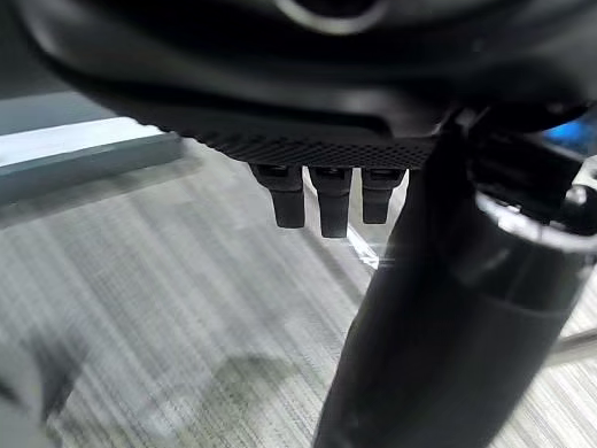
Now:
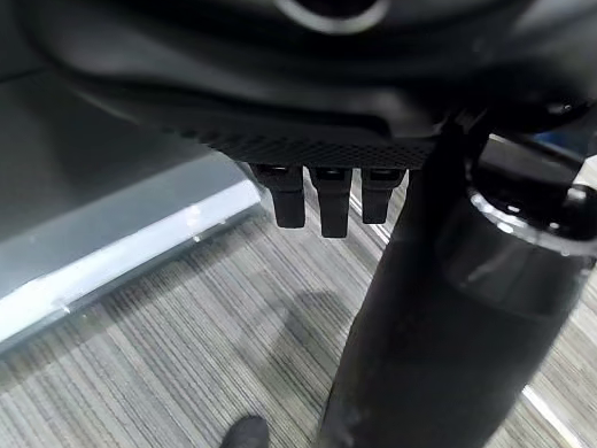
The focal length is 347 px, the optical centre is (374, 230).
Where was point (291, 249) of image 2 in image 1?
[216, 199]
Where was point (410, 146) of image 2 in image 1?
on the gripper
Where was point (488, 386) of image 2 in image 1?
on the gripper
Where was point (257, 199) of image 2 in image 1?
hidden
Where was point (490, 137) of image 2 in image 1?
on the gripper
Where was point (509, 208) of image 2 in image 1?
on the gripper
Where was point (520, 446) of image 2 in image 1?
hidden
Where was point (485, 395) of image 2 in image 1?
on the gripper
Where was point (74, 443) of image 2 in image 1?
out of view
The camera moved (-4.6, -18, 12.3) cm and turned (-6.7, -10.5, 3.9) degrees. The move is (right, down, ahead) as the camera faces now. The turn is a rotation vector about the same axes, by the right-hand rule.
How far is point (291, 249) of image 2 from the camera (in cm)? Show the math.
Match in image 1: (216, 199)
Lens distortion: small
Without the rotation = (216, 199) rotated by (6.7, 10.5, -3.9) degrees = (283, 169)
Parallax in y = 169 - 249 = -80 px
Pixels from centre = 169 - 230 = -61 px
Depth = (focal length × move down - pixels from centre × move ahead) / parallax = (347 × (-18) - (-61) × 12.3) / (-80) = (-6246 - (-750.3)) / (-80) = -5495.7 / (-80) = 68.7 cm
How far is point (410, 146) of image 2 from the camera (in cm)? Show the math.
Match in image 1: it moves with the camera, so can't triangulate
Depth by eye ≈ 6.5 cm
